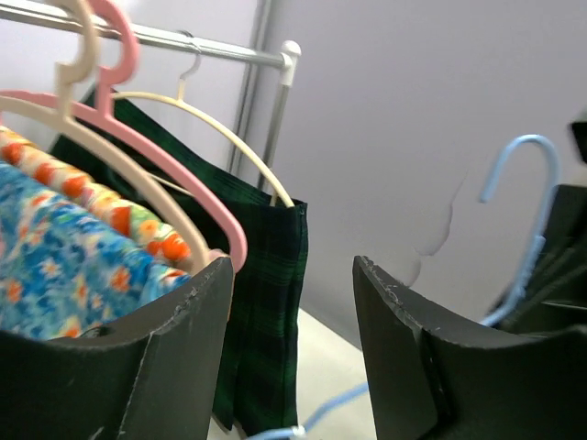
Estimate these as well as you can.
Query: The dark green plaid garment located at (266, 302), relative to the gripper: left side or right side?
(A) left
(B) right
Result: A
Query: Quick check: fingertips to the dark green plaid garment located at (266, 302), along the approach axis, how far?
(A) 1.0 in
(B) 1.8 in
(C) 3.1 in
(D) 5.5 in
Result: D
